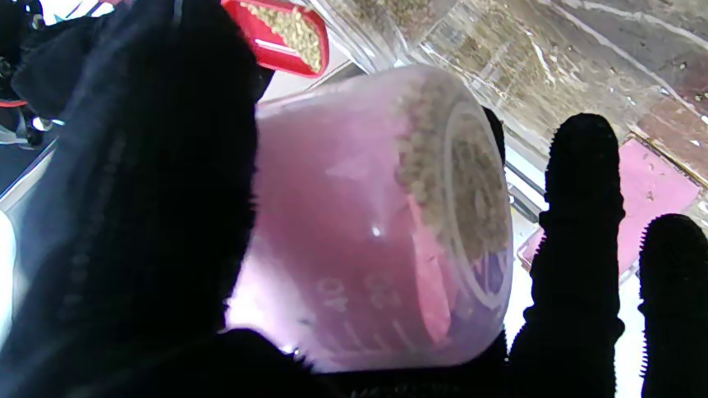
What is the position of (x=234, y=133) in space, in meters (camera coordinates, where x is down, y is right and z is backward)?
(-0.010, -0.018, -0.071)

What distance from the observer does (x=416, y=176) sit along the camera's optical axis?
78 millimetres

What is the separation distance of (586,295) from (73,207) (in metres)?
0.11

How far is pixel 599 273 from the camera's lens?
0.11 m

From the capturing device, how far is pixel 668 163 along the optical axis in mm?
235

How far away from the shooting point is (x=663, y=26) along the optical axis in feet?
0.50

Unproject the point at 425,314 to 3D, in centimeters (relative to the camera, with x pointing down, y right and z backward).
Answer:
(2.1, 1.3, -8.2)

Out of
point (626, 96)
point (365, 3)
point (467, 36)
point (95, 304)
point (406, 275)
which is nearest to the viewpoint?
point (95, 304)

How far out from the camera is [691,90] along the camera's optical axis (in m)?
0.17

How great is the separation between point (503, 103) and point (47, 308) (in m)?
0.42

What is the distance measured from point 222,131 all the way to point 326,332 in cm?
4.4

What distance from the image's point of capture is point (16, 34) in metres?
0.24

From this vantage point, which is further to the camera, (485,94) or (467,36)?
(485,94)

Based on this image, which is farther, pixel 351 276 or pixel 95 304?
pixel 351 276

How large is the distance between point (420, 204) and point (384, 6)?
95 millimetres

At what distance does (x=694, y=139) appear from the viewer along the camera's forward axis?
197mm

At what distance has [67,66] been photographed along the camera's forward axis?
192 mm
